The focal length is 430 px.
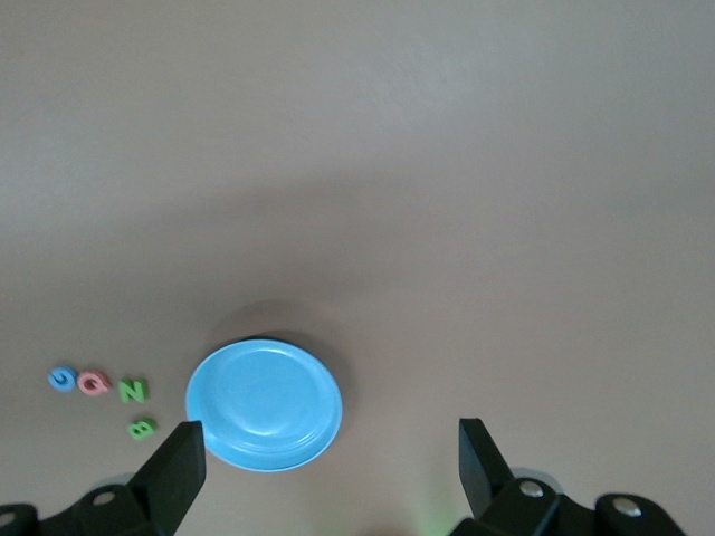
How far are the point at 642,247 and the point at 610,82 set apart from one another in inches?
7.74

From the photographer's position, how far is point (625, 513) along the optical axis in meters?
0.092

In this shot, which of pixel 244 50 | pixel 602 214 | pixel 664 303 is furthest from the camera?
pixel 664 303

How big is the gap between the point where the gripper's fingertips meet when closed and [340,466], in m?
0.497

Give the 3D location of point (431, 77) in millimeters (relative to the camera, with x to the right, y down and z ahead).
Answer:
(76, -205, 458)

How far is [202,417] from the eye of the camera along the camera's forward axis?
0.567m

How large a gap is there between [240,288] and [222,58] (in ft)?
0.844

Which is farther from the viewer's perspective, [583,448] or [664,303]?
[583,448]

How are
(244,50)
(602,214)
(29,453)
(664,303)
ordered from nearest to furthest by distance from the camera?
(244,50)
(602,214)
(664,303)
(29,453)

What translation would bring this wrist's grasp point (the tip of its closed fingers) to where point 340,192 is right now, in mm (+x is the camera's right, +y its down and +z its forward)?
(-12, -148, 331)

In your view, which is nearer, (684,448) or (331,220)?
(331,220)

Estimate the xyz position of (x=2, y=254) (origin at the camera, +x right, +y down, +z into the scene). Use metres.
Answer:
(-0.429, -0.019, 0.514)

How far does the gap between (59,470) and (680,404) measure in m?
0.871

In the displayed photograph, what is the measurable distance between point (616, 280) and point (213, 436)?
0.553m

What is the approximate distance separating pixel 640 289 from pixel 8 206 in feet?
2.504

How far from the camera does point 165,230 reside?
507 millimetres

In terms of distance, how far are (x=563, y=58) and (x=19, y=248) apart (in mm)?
656

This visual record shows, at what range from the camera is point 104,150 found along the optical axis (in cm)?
47.9

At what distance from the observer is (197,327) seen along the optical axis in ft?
1.786

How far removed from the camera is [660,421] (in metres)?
0.591

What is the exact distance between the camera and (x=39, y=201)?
495 mm

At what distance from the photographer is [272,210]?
50.0cm

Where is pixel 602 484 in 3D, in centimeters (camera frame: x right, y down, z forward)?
(35.3, 31.2, 62.3)

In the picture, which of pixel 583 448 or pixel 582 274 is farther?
pixel 583 448

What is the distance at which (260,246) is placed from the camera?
0.513 m

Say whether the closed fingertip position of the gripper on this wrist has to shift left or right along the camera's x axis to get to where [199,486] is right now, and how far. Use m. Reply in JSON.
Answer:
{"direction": "left", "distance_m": 0.045}

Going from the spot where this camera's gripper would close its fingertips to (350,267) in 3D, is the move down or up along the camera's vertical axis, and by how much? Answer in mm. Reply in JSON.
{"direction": "up", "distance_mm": 63}
